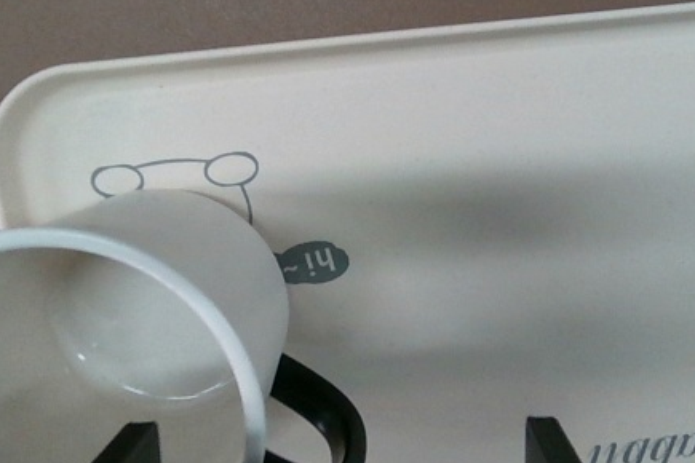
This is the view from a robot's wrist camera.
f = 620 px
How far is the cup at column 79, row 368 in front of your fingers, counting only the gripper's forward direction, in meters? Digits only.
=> 0.058
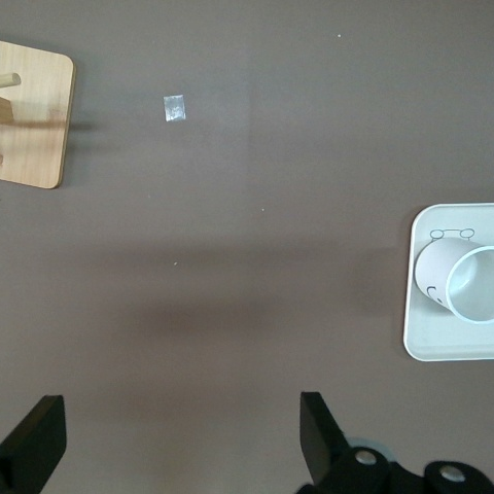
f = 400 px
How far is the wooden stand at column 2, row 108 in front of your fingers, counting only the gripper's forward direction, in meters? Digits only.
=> 0.310
